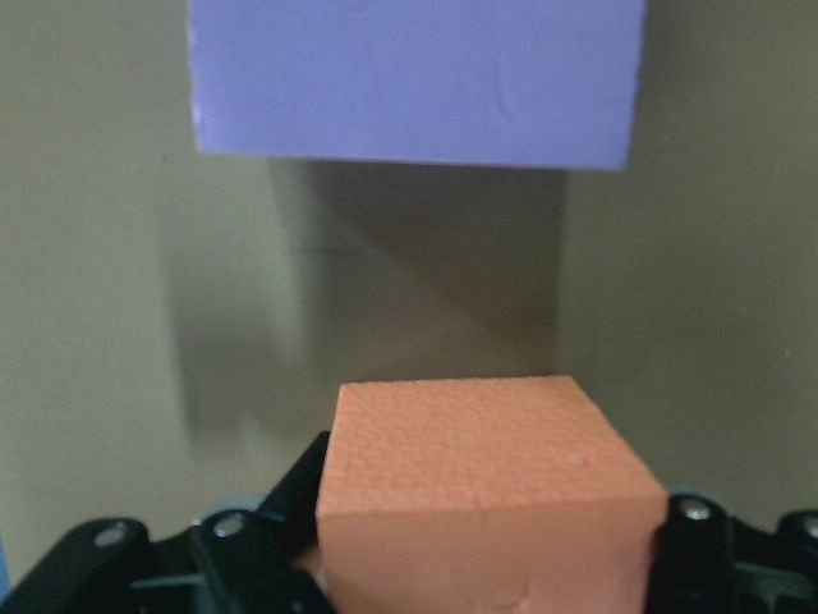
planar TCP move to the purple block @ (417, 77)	Left: 0.010 m, up: 0.085 m.
